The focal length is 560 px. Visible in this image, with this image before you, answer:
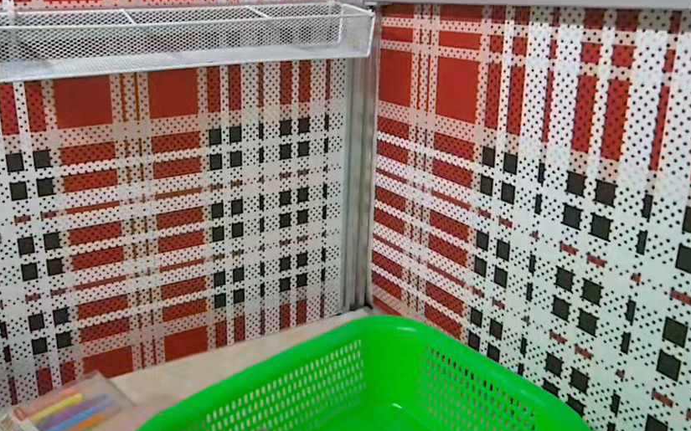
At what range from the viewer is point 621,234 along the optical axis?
0.595 meters

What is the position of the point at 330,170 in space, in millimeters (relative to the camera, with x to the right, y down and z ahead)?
(-30, -68, 881)

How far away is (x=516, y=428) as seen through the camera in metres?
0.602

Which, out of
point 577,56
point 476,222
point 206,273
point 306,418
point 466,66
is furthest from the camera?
point 206,273

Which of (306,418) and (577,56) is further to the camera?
(306,418)

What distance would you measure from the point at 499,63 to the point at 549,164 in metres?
0.118

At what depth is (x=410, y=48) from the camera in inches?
30.31

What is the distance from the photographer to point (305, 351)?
0.622m

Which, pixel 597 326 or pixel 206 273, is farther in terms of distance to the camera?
pixel 206 273

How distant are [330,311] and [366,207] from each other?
18.4 cm

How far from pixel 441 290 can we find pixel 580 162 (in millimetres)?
279

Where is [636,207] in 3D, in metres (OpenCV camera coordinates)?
(0.261, -0.010, 0.577)

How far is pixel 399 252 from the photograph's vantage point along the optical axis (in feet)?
2.898

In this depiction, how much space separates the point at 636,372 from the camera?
62.0 cm

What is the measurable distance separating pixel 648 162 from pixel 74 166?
2.017ft

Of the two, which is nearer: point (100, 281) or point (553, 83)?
point (553, 83)

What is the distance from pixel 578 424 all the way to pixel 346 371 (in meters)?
0.231

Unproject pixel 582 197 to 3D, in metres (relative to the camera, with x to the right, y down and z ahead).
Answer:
(0.230, -0.020, 0.618)

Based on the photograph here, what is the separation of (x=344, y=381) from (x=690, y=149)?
15.50 inches

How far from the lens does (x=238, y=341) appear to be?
881 millimetres

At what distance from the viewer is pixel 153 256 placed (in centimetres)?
75.7

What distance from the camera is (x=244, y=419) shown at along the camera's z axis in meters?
0.571

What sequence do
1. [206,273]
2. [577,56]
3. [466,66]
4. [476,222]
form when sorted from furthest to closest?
[206,273] > [476,222] > [466,66] > [577,56]
